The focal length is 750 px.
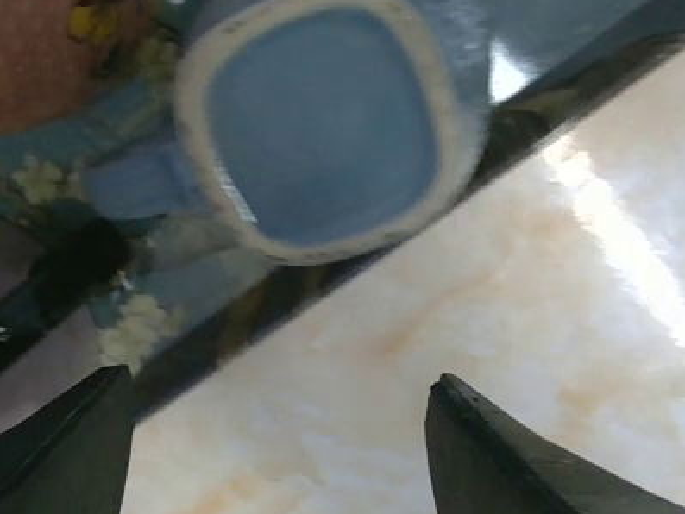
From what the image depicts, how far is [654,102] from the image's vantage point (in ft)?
0.664

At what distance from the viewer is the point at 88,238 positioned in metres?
0.195

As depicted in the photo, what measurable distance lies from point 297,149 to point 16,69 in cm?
6.8

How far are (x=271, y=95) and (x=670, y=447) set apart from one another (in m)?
0.182

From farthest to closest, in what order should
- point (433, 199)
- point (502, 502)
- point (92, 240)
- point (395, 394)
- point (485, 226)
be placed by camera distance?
point (395, 394)
point (485, 226)
point (92, 240)
point (433, 199)
point (502, 502)

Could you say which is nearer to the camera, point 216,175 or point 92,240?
point 216,175

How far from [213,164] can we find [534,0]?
0.360ft

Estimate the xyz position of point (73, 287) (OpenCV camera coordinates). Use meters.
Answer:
(-0.068, 0.007, 0.181)

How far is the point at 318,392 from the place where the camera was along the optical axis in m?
0.239

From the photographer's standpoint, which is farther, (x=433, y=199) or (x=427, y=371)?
(x=427, y=371)

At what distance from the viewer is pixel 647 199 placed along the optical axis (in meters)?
0.210

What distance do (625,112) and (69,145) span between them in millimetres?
153

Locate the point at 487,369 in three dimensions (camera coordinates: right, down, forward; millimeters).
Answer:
(44, 35, 231)

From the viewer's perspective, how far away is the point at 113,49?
0.589 ft

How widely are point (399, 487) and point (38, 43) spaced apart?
0.176 meters

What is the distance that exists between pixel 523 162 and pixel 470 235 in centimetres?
2.5

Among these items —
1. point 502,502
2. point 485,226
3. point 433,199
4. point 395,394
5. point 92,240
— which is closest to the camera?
point 502,502

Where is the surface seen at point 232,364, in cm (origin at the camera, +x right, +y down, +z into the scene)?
(-3.6, 3.5, 23.9)

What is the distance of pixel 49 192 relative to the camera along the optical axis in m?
0.219

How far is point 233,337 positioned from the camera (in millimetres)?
220

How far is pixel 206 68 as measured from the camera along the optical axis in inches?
4.53

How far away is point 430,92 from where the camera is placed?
11.3 centimetres

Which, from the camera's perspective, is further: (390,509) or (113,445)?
(390,509)
